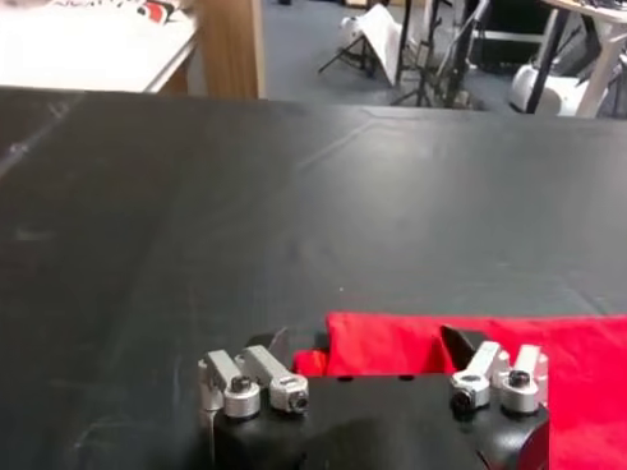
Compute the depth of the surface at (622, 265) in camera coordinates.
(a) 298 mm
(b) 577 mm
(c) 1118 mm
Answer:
a
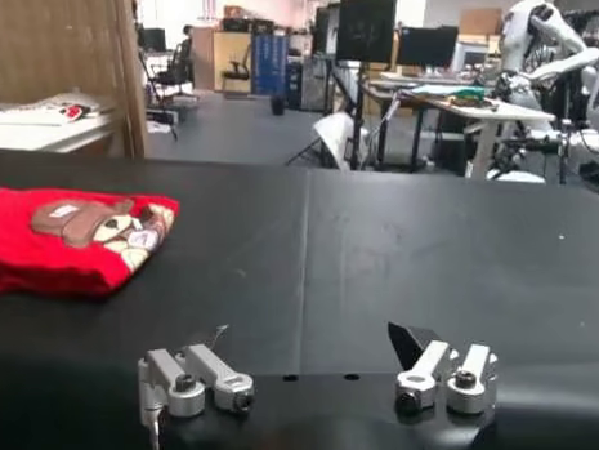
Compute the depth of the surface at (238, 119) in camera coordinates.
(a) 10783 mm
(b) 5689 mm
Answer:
b
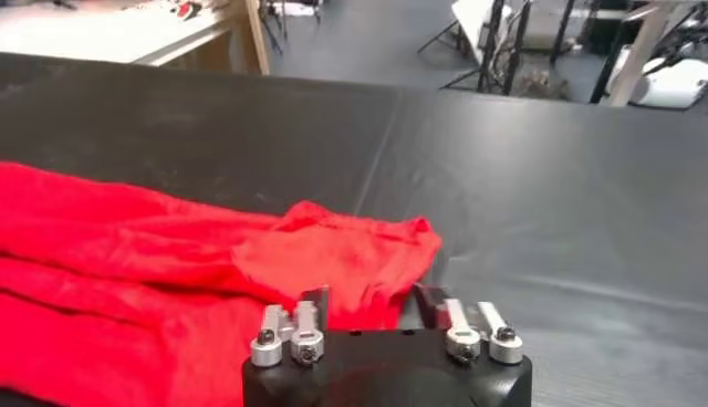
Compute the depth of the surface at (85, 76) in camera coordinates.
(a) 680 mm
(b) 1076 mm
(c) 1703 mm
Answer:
a
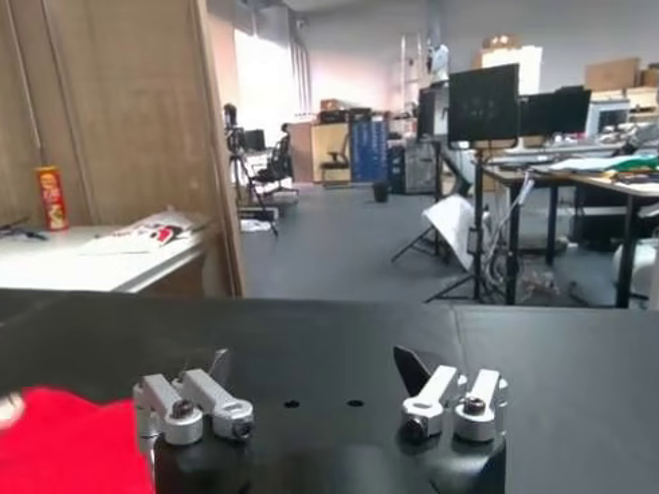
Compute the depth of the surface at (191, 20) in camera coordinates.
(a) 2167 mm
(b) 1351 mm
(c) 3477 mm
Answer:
b
